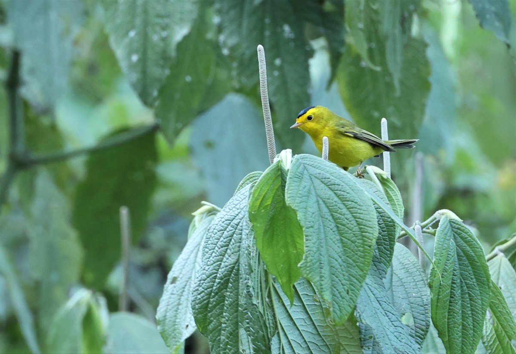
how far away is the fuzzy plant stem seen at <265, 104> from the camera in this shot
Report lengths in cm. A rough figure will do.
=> Close to 80 cm.
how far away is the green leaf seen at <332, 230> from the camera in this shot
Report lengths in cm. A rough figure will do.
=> Close to 75 cm.
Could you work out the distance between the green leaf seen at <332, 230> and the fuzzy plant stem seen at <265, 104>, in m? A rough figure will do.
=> Around 0.13 m, point to point.
